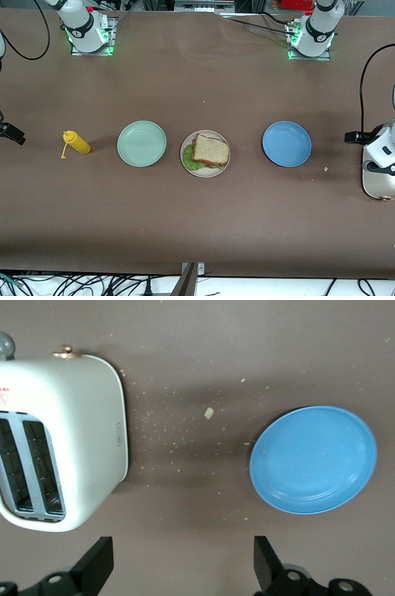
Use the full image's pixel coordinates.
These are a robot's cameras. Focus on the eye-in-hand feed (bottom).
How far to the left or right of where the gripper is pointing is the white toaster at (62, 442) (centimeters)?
left: 14.5 cm
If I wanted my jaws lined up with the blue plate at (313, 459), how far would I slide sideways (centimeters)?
right: 20.5 cm
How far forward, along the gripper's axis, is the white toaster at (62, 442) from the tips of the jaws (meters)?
about 0.110 m
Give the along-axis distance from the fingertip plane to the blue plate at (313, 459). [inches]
about 9.7 in
